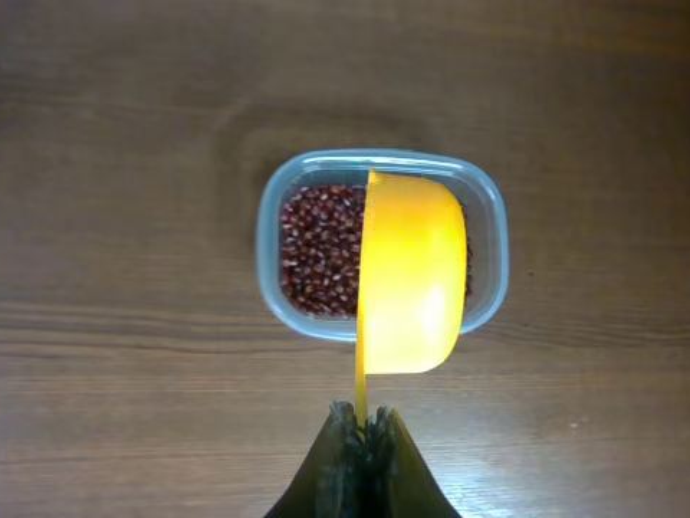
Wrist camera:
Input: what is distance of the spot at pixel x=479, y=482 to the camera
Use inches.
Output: 14.2 inches.
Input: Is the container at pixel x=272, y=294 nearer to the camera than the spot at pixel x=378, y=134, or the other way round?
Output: The container at pixel x=272, y=294.
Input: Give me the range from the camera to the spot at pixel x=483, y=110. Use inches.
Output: 15.6 inches.
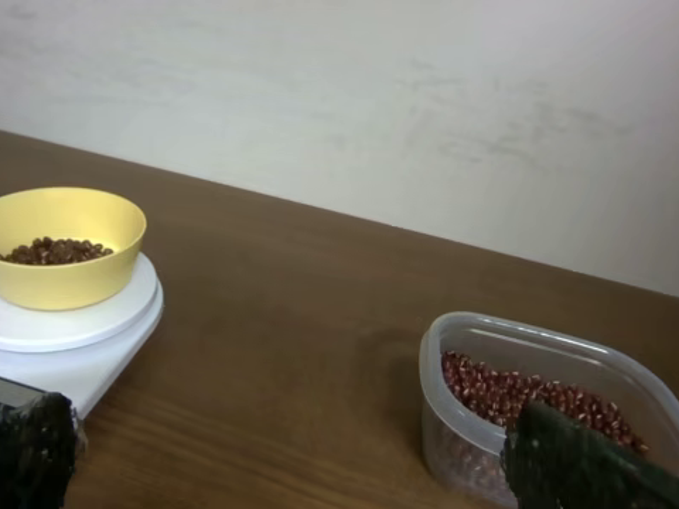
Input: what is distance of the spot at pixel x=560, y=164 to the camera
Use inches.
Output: 22.6 inches.
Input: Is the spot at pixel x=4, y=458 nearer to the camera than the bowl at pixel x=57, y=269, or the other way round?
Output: The spot at pixel x=4, y=458.
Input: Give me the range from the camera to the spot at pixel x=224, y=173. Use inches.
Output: 25.2 inches.
